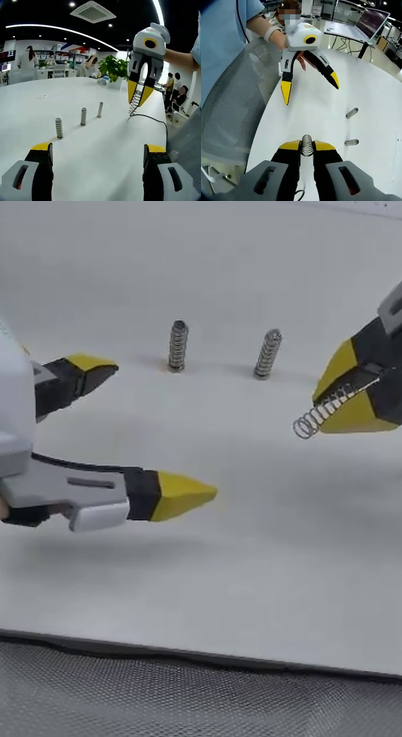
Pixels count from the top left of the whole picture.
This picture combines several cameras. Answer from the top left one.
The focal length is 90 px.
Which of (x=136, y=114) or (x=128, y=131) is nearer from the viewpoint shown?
(x=128, y=131)

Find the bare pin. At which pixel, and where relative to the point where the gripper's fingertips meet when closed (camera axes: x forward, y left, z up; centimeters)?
(100, 110), offset (20.2, 0.3, 2.9)

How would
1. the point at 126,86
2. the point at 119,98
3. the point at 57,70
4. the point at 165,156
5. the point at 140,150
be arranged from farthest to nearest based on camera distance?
the point at 57,70
the point at 126,86
the point at 119,98
the point at 140,150
the point at 165,156

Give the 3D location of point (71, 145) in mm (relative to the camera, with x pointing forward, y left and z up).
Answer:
(184, 69, -107)

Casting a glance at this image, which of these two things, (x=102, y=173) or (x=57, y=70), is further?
(x=57, y=70)

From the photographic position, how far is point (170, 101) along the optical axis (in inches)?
99.10

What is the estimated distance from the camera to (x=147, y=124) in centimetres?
32.2

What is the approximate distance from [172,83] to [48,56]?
655.5cm

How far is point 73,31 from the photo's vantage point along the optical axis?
10.803 feet

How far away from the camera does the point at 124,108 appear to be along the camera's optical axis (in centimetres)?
44.6

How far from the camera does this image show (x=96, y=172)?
0.128 m

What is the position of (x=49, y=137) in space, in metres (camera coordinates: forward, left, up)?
(0.187, 0.133, -0.095)

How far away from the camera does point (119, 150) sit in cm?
19.2

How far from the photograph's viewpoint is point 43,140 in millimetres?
173

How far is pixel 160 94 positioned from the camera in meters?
1.291

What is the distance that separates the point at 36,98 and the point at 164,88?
384.8 cm

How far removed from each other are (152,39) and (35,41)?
628.4 cm

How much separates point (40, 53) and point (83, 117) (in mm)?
5918
